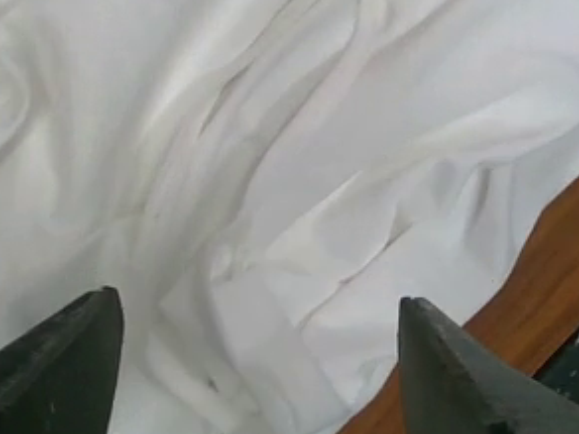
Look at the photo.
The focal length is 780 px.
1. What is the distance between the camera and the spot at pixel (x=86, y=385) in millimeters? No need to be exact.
123 millimetres.
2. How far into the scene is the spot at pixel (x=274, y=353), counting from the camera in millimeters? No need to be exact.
210 millimetres.
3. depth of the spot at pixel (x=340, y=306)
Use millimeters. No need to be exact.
239 millimetres.
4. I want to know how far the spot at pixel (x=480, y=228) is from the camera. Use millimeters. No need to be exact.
257 millimetres.
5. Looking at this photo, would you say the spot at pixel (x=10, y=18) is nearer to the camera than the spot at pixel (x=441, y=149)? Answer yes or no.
Yes.
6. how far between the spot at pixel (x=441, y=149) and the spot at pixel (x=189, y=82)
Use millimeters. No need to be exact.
90 millimetres.
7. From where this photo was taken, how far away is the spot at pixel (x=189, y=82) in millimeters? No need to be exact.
210 millimetres.
